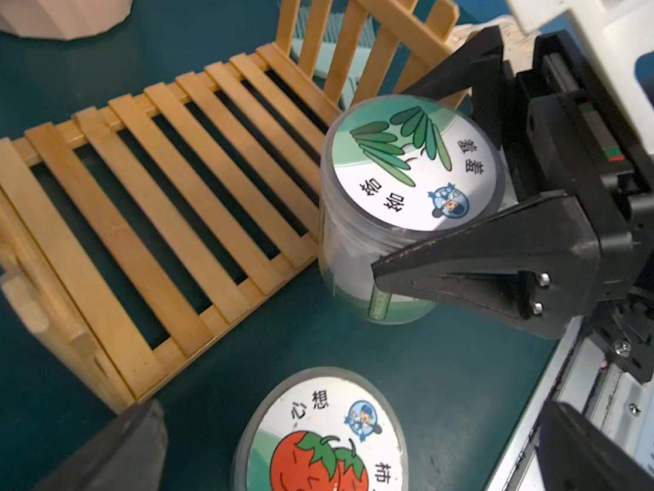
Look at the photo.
- the container at (414,173) forward offset from fingertips along the approach axis: 9.3 cm.
- lateral correction for the container at (414,173): Right.
- up/down move to align with the container at (414,173) (tool frame): 1.6 cm up.
